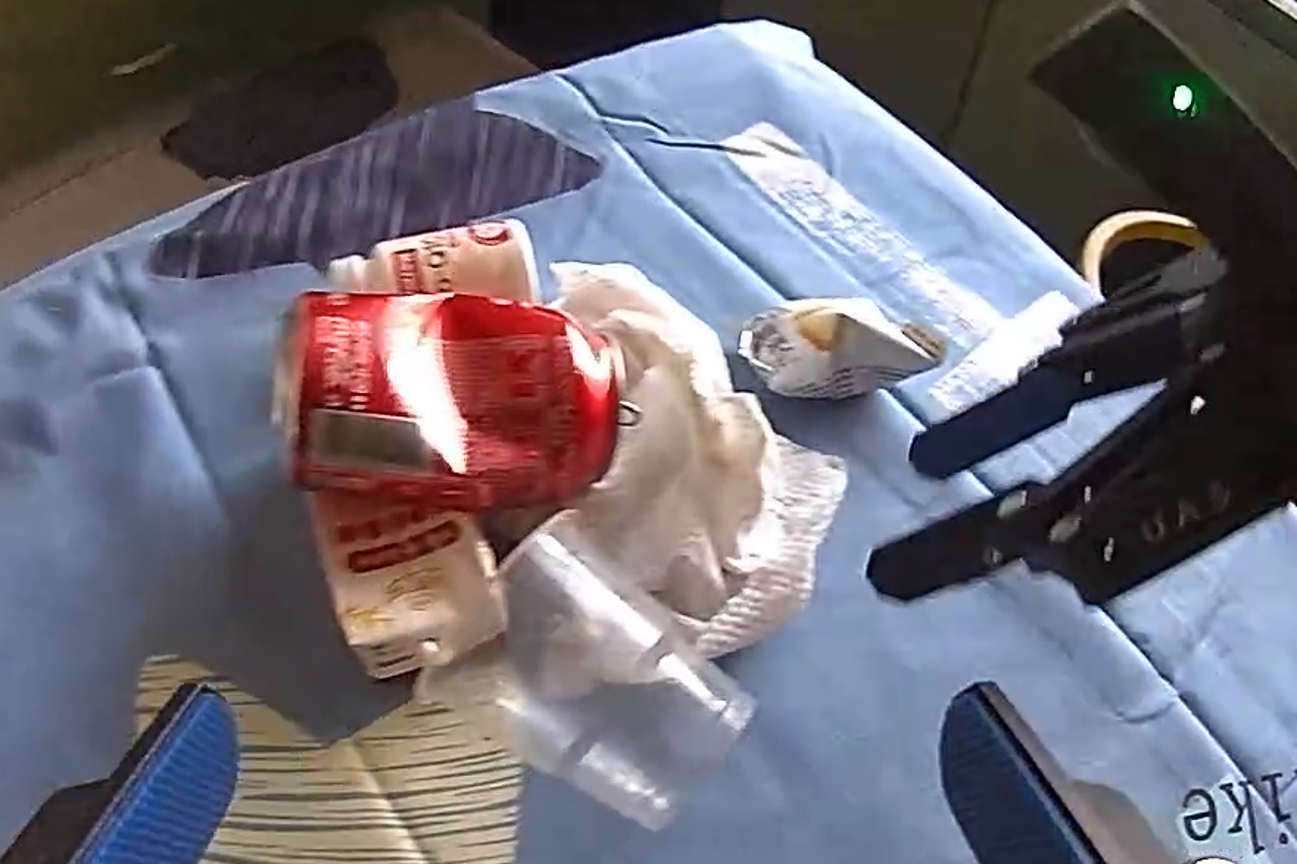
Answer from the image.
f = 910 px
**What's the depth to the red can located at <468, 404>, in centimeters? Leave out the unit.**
28.8

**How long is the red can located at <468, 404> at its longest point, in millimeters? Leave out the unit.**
111

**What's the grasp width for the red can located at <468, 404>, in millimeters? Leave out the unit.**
70

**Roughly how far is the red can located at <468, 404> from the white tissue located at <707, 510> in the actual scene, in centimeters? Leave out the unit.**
9.5

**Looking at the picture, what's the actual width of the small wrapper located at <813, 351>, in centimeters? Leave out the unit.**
4.1

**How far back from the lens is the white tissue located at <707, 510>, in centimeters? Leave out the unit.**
32.3

